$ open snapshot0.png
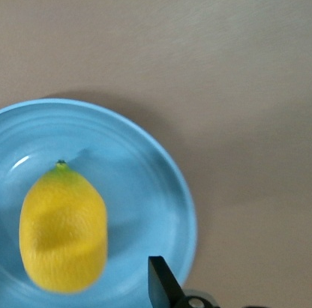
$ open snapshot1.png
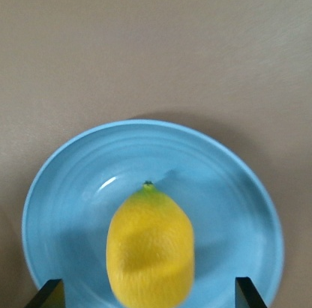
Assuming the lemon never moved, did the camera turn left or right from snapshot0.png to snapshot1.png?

left

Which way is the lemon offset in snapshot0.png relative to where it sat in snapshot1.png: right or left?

left

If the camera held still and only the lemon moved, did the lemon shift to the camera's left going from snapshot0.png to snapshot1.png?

no

